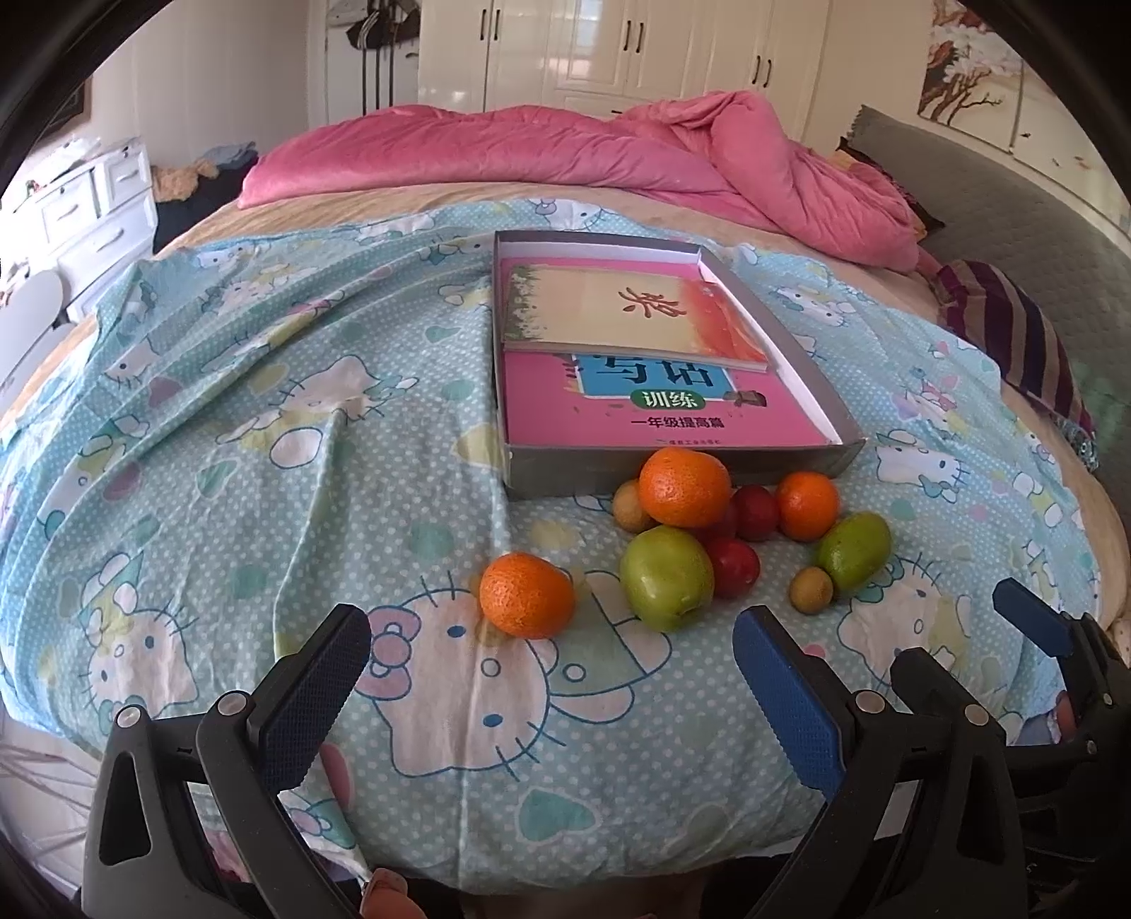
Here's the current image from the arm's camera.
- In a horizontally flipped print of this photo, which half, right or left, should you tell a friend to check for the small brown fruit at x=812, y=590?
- left
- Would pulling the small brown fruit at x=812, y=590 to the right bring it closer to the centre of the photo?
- no
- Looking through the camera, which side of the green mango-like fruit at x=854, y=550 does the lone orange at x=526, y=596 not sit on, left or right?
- right
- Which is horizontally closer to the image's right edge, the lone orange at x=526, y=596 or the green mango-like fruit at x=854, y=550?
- the green mango-like fruit
